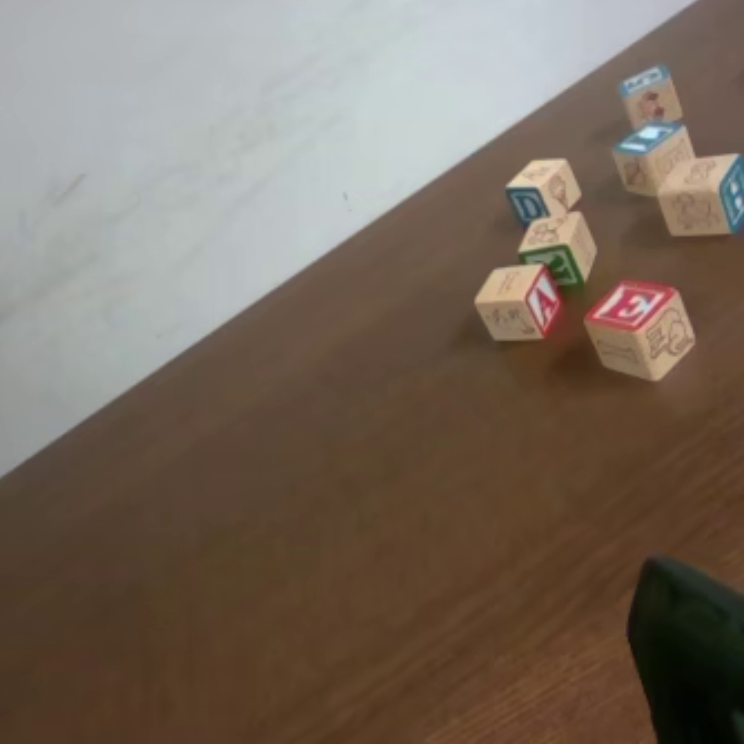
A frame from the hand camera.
Does the hand show up to the right of the red-faced cube @ (640,324) in the frame? (yes/no)
No

gripper right or left of the butterfly cube @ (709,197)?
Left

Would the fingertips end up short of the red-faced cube @ (640,324) if the gripper moved forward exactly 0.12 m? (yes/no)
Yes

